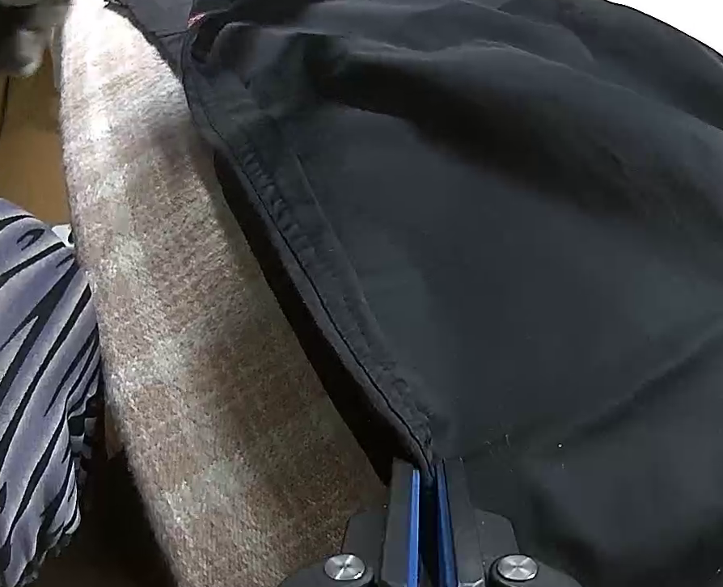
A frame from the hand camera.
less depth (the point at column 722, row 351 vs the pants seen at column 535, row 199)	the point at column 722, row 351
less depth (the point at column 629, row 17 vs the point at column 48, row 340)	the point at column 48, row 340
less depth (the point at column 140, row 412 vs the point at column 406, row 483)	the point at column 406, row 483
less depth (the point at column 562, row 63 vs the point at column 208, row 244)	the point at column 208, row 244
